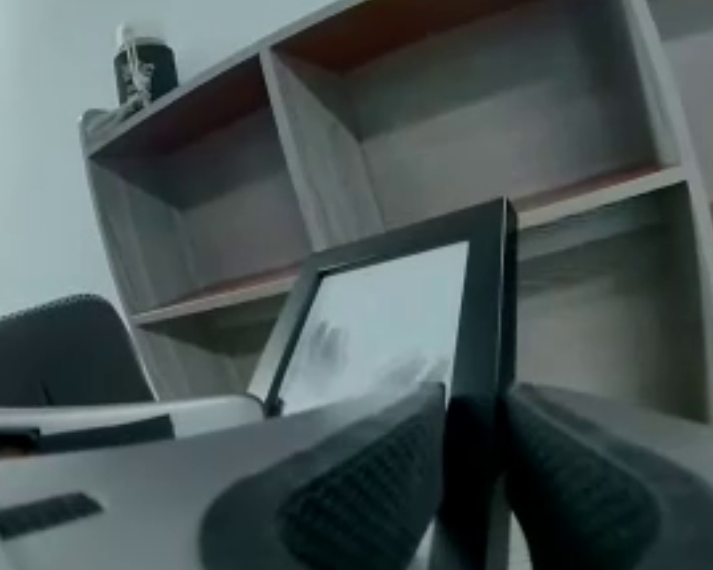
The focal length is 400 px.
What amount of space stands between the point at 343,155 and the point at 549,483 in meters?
0.375

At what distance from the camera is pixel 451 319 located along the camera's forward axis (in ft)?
0.441

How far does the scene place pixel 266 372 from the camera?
6.94 inches

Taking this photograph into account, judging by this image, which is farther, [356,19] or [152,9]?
[152,9]

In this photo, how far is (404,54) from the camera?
38.6 centimetres

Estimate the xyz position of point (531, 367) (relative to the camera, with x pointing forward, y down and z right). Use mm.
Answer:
(443, 103, 198)

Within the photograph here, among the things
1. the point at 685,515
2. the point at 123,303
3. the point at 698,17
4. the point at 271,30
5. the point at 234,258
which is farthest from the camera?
the point at 234,258

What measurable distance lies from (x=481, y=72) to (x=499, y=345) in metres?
0.348

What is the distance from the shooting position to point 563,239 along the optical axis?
37.2cm

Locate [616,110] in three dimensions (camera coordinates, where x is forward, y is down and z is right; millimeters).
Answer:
(312, -168, 251)

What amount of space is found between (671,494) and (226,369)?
0.621 m

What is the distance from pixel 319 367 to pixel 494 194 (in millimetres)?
308

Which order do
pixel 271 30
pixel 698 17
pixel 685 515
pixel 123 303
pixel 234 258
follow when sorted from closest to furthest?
1. pixel 685 515
2. pixel 698 17
3. pixel 271 30
4. pixel 123 303
5. pixel 234 258

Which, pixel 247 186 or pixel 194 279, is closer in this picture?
pixel 247 186

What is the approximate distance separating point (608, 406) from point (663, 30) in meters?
0.410

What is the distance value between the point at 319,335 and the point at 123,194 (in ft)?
1.541

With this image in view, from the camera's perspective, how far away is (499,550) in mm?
109

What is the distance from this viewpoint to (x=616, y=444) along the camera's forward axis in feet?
0.222

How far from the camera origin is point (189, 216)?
583mm

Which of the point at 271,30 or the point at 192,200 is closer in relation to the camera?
the point at 271,30

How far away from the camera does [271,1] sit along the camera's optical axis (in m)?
0.439

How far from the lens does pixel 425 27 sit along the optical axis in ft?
1.119

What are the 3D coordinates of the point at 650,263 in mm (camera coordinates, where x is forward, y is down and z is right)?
(345, -10, 301)
